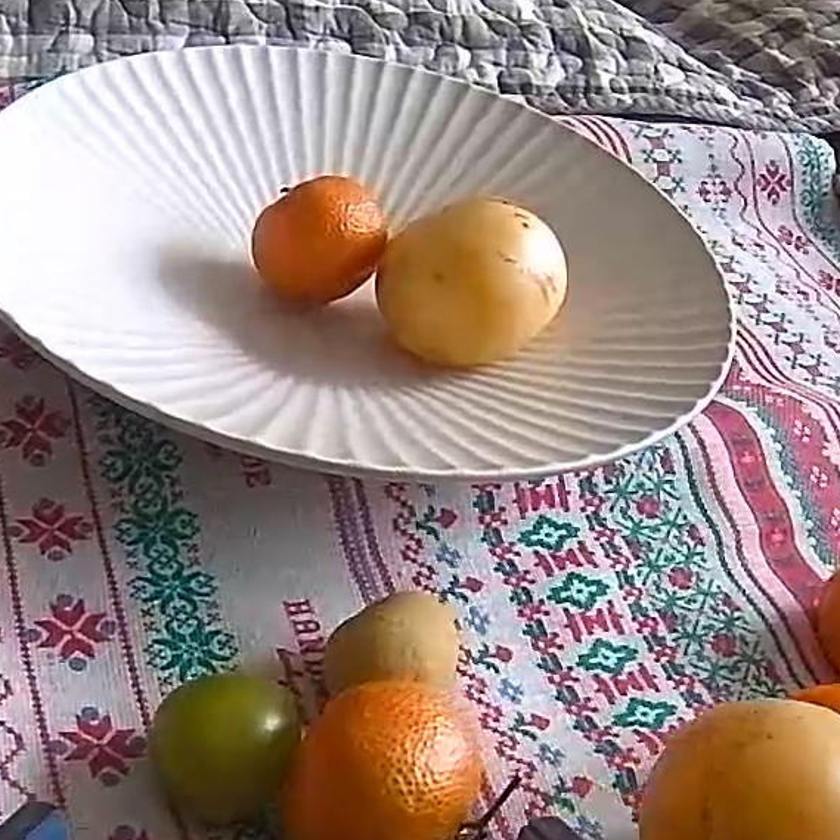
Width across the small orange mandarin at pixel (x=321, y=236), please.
3.8 cm.
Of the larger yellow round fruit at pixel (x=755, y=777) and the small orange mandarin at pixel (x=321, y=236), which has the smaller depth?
The larger yellow round fruit.
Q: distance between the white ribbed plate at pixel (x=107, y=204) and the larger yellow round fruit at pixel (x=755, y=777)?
22.8 cm.
